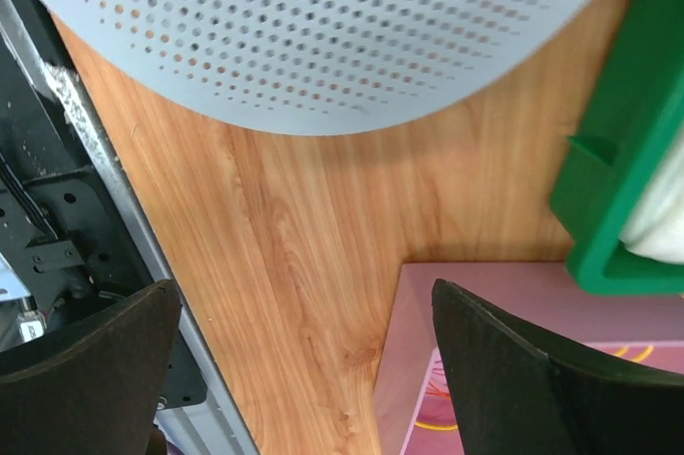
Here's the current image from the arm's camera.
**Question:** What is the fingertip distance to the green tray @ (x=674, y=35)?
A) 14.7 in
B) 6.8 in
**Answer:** B

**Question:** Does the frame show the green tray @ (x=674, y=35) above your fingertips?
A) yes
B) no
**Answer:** A

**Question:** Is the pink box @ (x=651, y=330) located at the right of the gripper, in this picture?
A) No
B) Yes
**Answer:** B

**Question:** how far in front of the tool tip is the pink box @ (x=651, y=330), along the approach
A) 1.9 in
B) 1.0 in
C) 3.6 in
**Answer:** B

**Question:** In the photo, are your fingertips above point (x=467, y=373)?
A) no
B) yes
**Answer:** B

